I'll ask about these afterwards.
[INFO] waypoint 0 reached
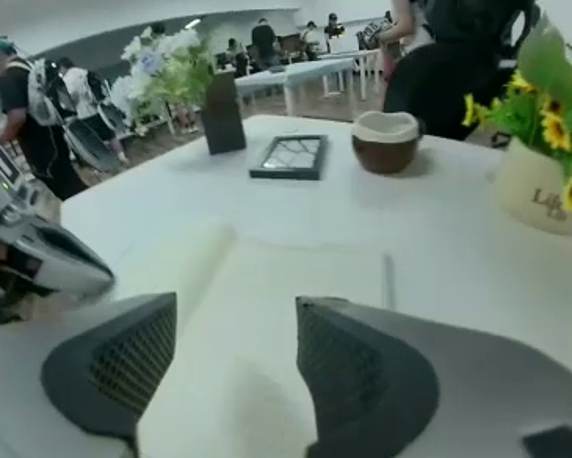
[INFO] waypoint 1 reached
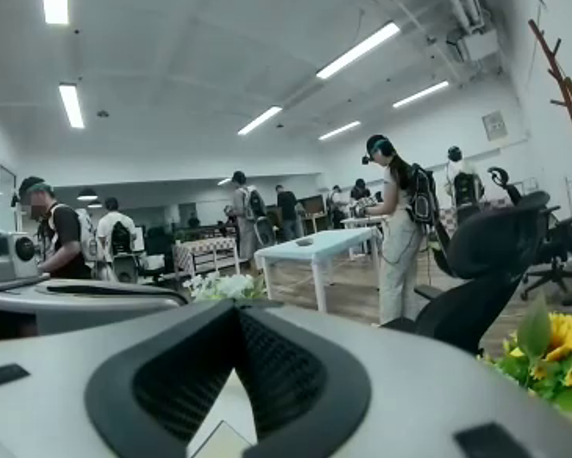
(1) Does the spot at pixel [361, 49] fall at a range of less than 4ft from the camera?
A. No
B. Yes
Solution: A
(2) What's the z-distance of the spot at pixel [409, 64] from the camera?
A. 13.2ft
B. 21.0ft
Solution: A
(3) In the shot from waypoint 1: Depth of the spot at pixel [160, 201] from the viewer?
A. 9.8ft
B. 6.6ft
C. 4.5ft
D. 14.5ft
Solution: D
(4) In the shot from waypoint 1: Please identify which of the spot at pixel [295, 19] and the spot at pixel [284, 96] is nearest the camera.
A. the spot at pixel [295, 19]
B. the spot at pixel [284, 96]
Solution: A
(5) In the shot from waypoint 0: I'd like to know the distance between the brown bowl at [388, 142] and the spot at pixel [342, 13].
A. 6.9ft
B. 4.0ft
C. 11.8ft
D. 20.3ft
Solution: D
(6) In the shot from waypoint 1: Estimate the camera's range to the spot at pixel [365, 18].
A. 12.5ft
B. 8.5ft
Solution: B
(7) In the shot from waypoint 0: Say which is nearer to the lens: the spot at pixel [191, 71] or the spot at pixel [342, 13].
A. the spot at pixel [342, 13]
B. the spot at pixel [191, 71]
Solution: B
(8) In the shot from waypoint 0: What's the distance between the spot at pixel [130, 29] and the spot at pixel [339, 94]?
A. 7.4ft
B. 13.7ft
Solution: B
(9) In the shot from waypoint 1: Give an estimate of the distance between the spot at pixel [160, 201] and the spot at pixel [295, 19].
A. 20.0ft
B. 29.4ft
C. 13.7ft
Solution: C
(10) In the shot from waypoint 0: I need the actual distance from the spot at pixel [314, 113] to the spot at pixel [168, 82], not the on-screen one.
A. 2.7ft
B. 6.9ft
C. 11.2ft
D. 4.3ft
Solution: C
